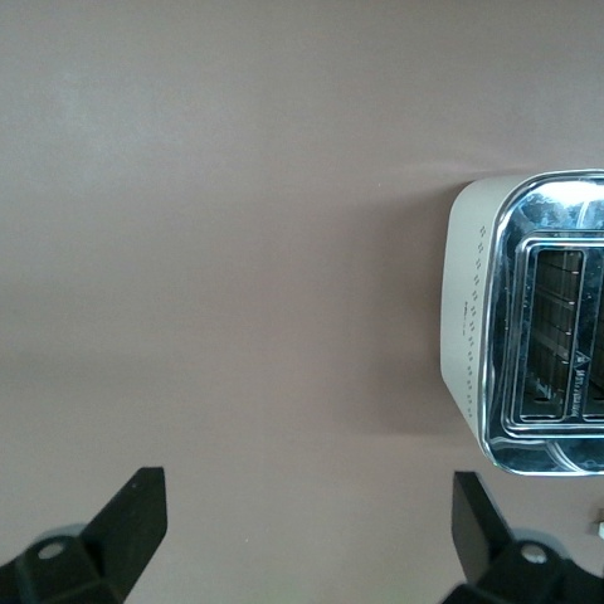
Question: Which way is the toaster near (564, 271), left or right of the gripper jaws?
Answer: That's right.

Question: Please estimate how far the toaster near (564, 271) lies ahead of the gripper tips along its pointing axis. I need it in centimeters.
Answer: 22.6 cm.

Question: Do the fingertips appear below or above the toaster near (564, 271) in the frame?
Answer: In the frame, the fingertips are below the toaster near (564, 271).

